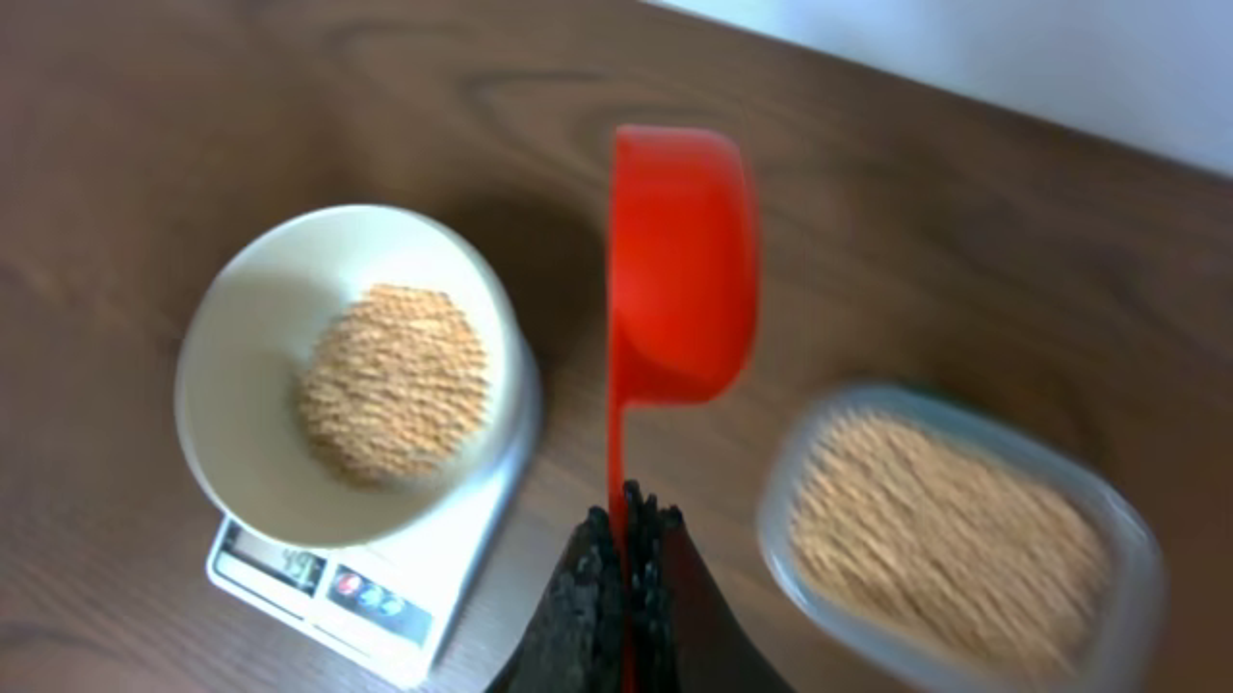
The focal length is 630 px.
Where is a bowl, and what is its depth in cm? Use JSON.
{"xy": [343, 249], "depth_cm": 33.6}
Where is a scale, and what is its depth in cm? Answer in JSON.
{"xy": [370, 597], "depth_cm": 36.0}
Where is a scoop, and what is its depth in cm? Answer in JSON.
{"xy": [682, 247], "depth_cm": 10.4}
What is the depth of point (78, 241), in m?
0.445
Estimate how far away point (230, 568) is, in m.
0.374
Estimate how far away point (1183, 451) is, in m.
0.351
